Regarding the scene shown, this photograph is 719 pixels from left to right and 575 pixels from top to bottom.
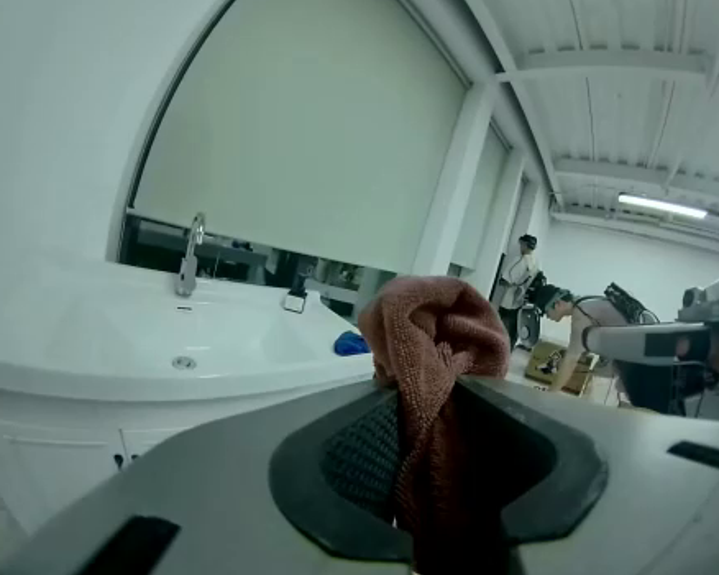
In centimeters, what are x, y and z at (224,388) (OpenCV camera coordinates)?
(-26.5, 19.3, 46.4)

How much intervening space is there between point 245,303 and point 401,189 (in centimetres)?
110.9

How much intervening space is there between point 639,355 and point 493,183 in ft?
8.727

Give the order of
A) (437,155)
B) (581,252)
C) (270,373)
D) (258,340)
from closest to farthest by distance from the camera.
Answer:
1. (270,373)
2. (258,340)
3. (437,155)
4. (581,252)

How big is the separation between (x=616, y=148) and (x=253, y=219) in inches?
136.54

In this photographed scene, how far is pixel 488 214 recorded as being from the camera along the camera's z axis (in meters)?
2.315

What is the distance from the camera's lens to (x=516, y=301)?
247.4cm

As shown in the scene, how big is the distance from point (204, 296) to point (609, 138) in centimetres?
350.4

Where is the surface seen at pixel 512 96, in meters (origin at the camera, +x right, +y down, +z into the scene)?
(1.346, -1.819, 1.609)

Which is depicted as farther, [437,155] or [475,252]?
[475,252]

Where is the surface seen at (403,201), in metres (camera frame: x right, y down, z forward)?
(0.264, -0.554, 1.510)

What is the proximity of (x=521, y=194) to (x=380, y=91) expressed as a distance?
104.71 inches

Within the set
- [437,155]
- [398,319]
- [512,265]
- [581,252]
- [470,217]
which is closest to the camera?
[398,319]

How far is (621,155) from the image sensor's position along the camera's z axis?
1538 millimetres

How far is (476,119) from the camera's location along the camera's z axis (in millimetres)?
1467

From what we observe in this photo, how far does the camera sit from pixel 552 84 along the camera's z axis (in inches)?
50.34

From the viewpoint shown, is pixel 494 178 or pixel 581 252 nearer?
pixel 494 178

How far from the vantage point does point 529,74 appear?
1189 mm

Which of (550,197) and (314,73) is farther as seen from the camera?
(550,197)

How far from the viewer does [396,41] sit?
1.047 m

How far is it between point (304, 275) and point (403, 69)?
1332 millimetres

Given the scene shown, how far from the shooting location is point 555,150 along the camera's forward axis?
2.145 meters

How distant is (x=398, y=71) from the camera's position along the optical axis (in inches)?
44.83
